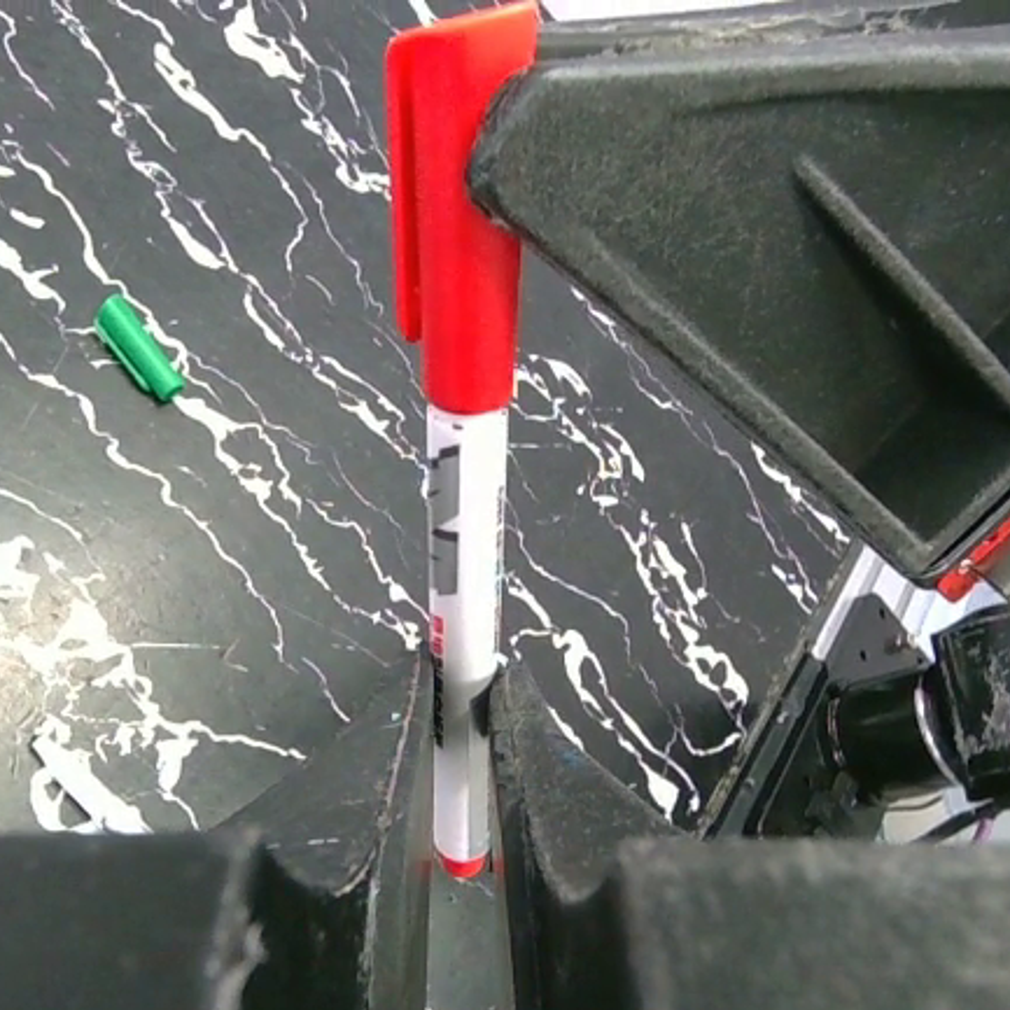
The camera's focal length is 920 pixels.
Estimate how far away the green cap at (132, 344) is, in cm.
32.8
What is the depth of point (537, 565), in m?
0.422
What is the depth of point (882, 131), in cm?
9.7
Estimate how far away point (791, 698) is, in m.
0.483
